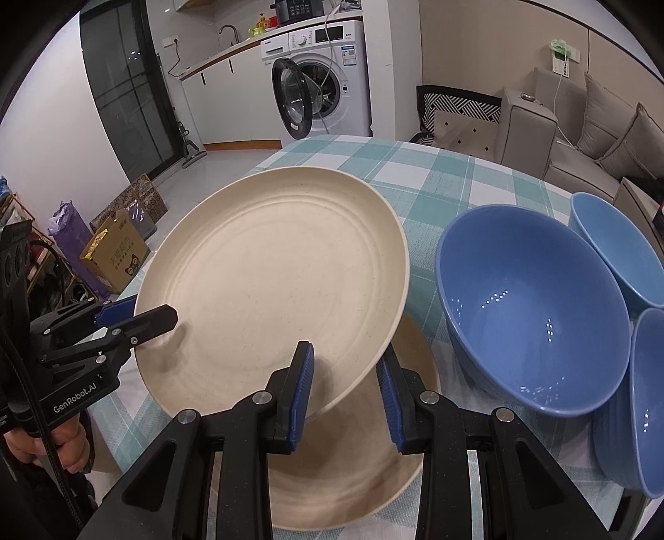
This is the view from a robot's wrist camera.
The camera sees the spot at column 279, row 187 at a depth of 0.193 metres.
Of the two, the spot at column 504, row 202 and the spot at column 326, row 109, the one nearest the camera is the spot at column 504, row 202.
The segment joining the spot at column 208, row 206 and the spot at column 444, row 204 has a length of 0.290 metres.
